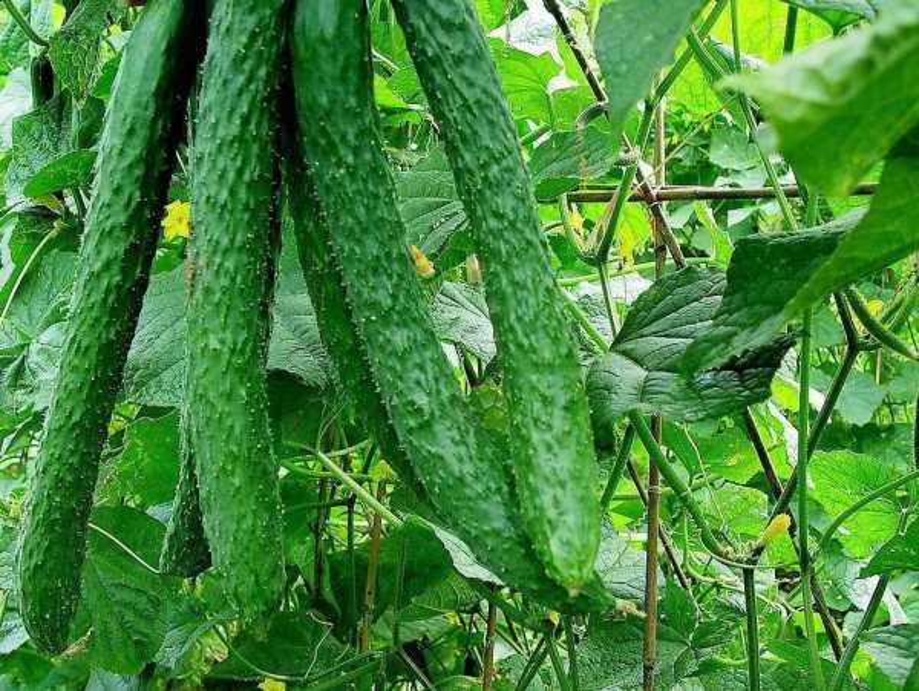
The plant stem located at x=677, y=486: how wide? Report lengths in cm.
About 0.8 cm
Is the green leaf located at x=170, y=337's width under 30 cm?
Yes
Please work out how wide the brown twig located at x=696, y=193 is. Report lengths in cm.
About 0.9 cm
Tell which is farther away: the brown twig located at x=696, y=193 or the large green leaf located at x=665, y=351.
The brown twig
